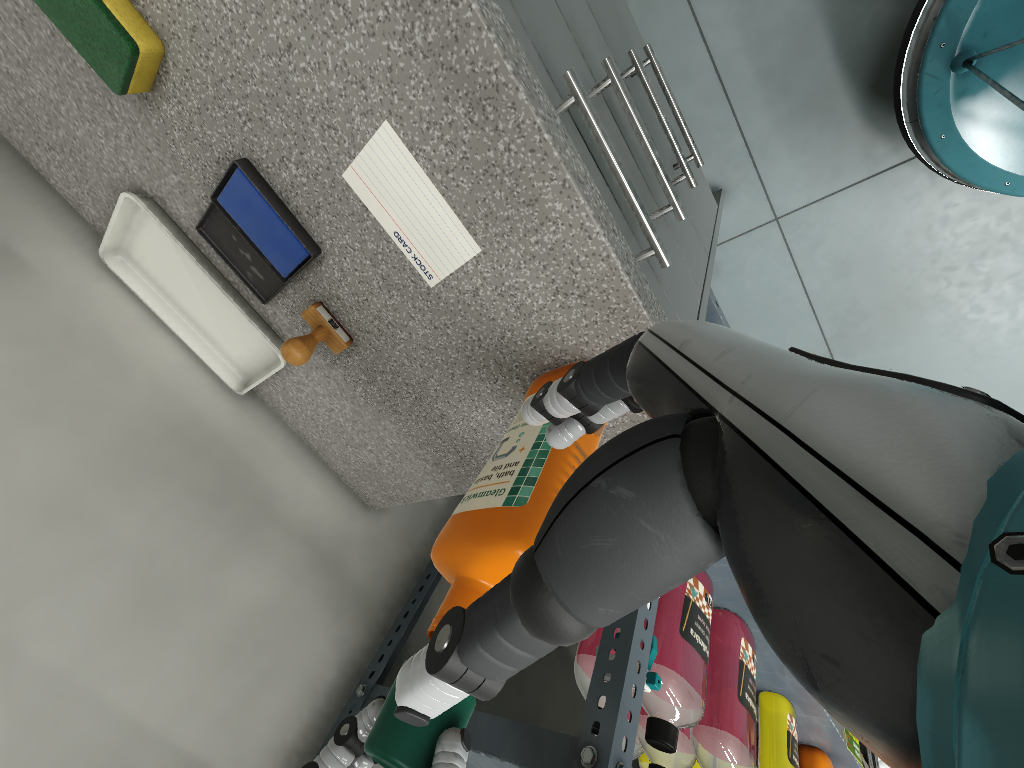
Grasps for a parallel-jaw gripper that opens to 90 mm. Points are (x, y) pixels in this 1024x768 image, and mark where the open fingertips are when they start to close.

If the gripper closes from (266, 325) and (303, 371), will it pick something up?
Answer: No

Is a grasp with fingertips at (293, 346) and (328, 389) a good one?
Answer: No

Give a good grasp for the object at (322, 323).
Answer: [[287, 319], [322, 366]]

